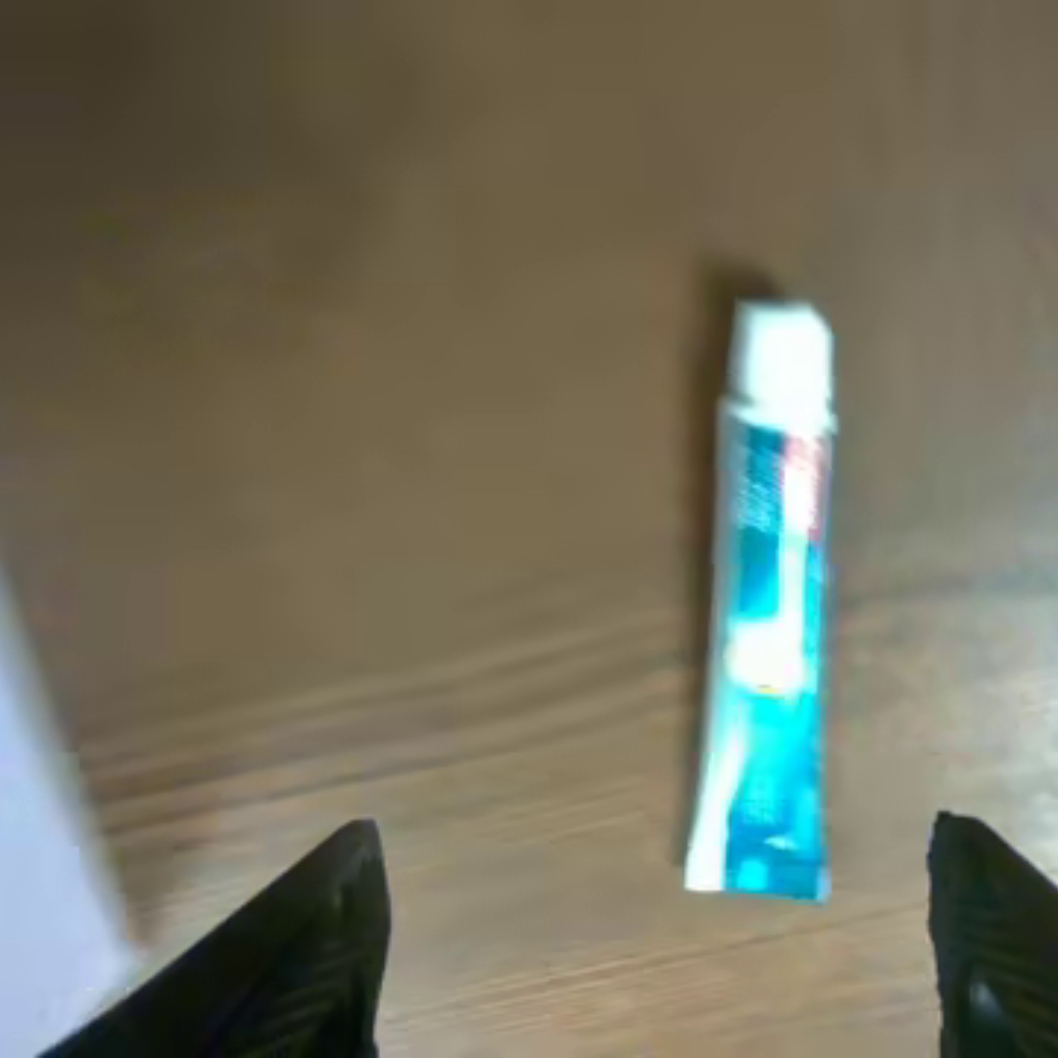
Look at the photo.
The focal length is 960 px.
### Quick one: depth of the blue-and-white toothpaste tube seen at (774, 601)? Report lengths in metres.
around 0.206 m

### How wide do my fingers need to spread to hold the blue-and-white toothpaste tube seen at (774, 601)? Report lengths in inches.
around 1.0 in

